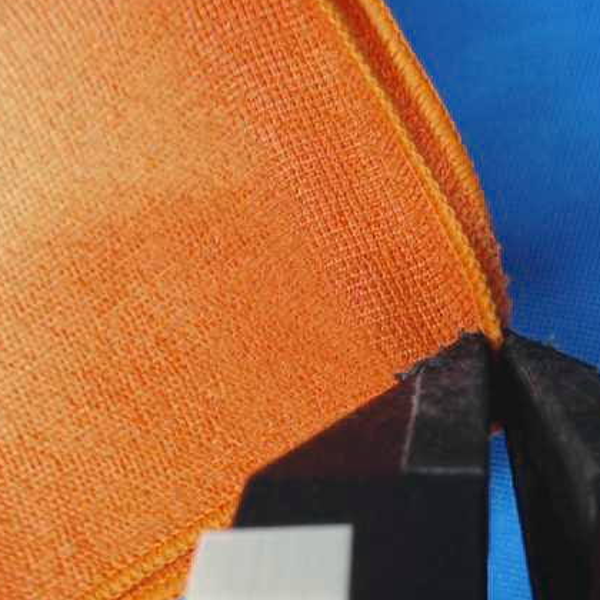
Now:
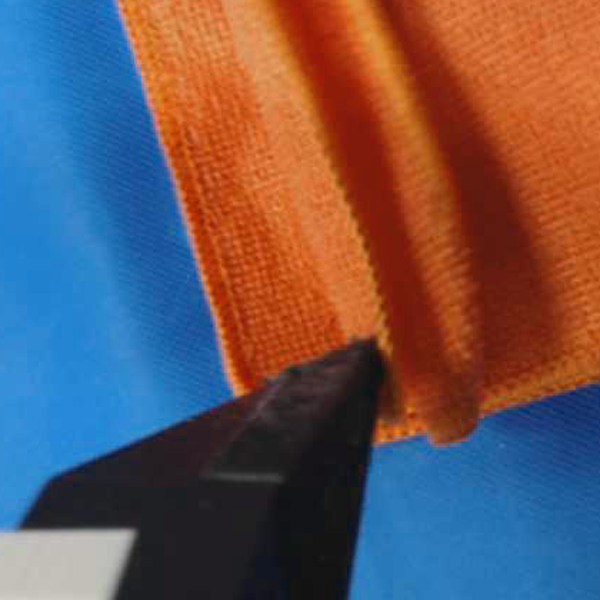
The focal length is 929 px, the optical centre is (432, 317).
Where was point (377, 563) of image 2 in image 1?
out of view
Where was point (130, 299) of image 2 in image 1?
out of view
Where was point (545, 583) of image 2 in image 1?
out of view
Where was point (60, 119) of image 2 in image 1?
out of view
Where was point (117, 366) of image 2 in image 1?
out of view
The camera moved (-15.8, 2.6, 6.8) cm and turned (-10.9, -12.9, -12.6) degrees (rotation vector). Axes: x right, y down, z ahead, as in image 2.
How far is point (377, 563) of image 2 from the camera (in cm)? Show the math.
In image 1: out of view, so can't triangulate
Estimated depth ≈ 19.7 cm
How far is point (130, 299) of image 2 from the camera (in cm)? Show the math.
In image 1: out of view, so can't triangulate
Estimated depth ≈ 20.7 cm
